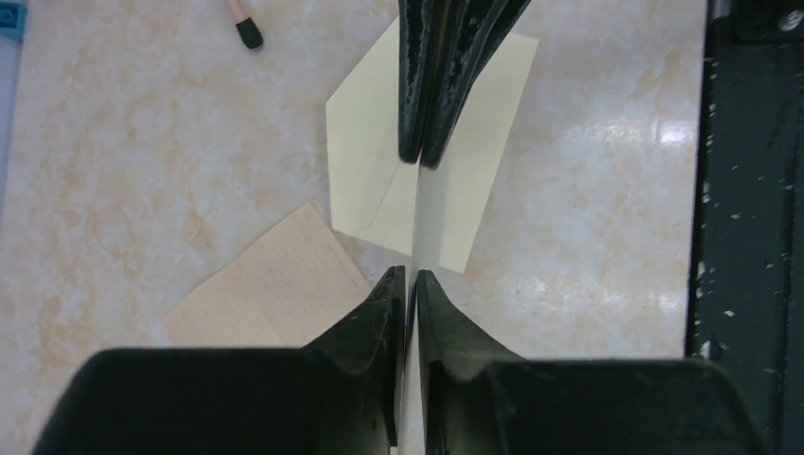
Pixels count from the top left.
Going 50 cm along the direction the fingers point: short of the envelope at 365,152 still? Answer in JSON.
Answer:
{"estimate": false}
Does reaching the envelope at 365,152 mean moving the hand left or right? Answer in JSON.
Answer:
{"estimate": "left"}
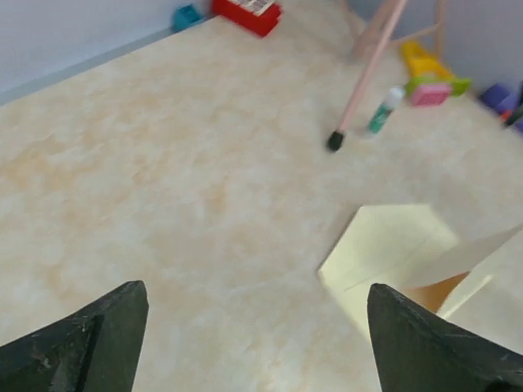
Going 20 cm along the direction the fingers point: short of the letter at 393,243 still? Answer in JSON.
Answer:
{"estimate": true}
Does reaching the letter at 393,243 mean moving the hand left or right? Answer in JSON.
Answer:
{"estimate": "right"}
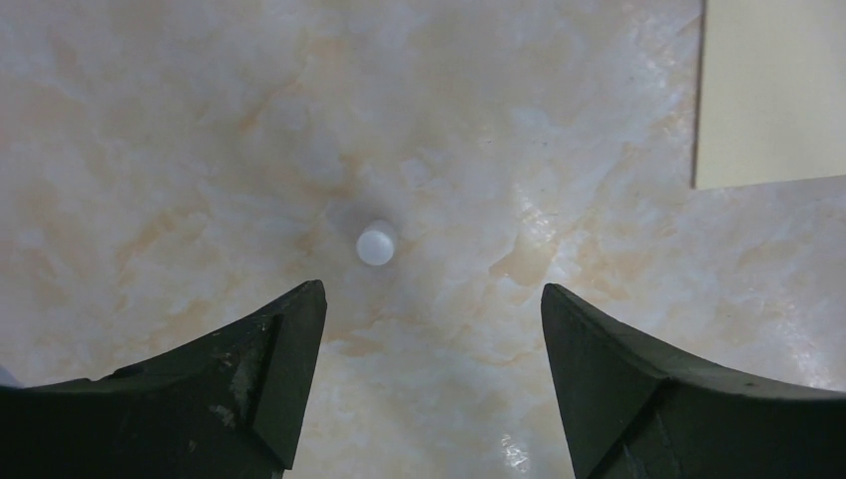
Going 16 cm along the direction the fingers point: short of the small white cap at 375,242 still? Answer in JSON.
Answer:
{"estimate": false}
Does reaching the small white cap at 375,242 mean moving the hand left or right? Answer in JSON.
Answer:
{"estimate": "left"}
